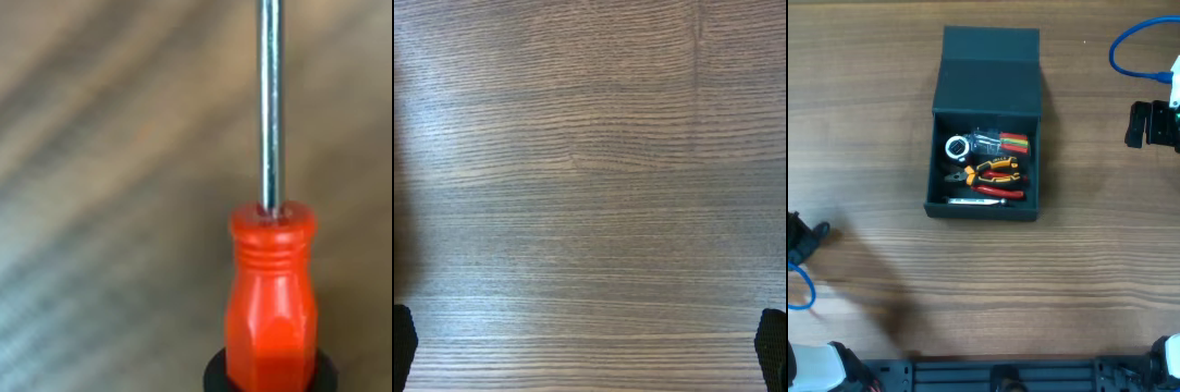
<question>Give the depth of the surface at [65, 9] relative to the camera. Measure in millimetres.</question>
<answer>Roughly 77 mm.</answer>
<question>I'd like to know which is nearer the camera: the surface at [132, 390] or the small orange-handled metal screwdriver seen at [272, 300].</question>
<answer>I'd say the small orange-handled metal screwdriver seen at [272, 300].</answer>
<question>How far off is the surface at [203, 280] from whoever took this picture in millimetres?</question>
<answer>Depth: 91 mm.</answer>
<question>Estimate the distance from the camera to the surface at [382, 75]. Measure in millimetres.</question>
<answer>Its depth is about 75 mm.</answer>
<question>Depth estimate for the surface at [185, 336], please. Measure in millimetres.</question>
<answer>Maybe 96 mm.</answer>
<question>What's the camera's distance to the surface at [67, 268] in millimetres?</question>
<answer>Roughly 93 mm.</answer>
<question>Range to the surface at [136, 277] in millimetres?</question>
<answer>About 93 mm.</answer>
